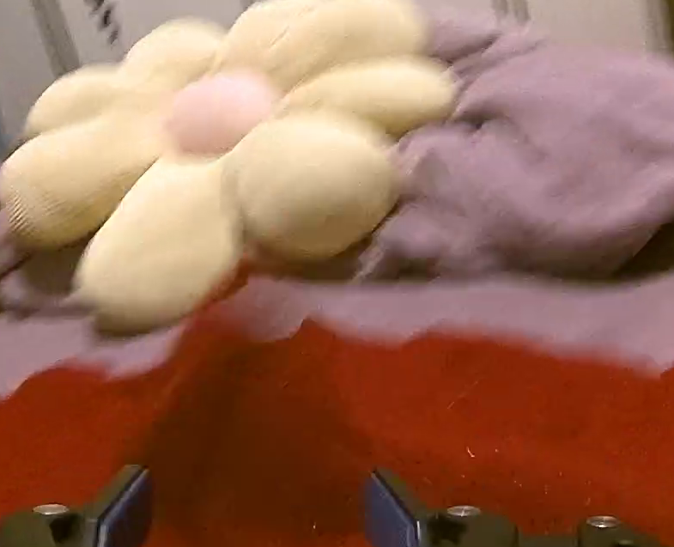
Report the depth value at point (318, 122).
about 589 mm
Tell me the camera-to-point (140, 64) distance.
about 777 mm
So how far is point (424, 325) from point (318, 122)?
about 232 mm
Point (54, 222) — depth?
about 638 mm
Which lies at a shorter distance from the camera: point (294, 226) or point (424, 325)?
point (424, 325)
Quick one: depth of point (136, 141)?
about 684 mm
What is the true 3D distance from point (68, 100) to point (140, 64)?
about 107 mm
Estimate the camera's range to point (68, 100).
about 733 mm
